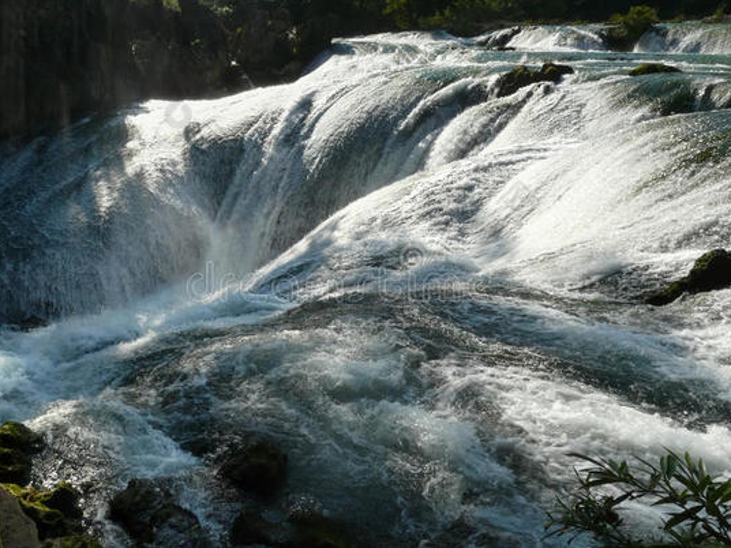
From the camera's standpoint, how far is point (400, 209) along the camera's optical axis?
9.43m

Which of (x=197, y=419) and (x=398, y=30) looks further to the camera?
(x=398, y=30)

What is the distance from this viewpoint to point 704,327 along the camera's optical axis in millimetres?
5672

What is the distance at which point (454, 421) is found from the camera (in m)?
4.72

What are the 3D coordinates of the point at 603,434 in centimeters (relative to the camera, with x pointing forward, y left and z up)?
(437, -148, -100)

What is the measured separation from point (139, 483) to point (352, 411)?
5.08 feet

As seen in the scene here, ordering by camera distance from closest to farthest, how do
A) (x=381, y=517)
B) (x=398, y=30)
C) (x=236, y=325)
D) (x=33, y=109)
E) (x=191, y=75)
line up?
(x=381, y=517) → (x=236, y=325) → (x=33, y=109) → (x=191, y=75) → (x=398, y=30)

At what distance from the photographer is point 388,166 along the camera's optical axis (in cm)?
1226

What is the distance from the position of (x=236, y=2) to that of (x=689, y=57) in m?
18.1

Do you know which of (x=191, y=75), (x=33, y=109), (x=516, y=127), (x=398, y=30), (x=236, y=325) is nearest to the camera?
(x=236, y=325)

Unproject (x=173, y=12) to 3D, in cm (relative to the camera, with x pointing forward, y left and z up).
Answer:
(2256, 627, 854)

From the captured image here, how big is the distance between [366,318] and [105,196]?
7.96 meters

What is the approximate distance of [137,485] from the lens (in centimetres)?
425

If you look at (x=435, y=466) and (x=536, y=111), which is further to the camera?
(x=536, y=111)

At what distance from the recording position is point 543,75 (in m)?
12.4

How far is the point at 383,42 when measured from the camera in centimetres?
2491

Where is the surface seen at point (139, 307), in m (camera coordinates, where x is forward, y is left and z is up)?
(10.99, 3.60, -0.53)

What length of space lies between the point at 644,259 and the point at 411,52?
662 inches

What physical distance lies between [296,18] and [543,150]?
21.9 metres

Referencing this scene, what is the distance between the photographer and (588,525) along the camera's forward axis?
1647mm

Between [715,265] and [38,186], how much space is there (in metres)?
12.4

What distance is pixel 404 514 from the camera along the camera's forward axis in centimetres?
409
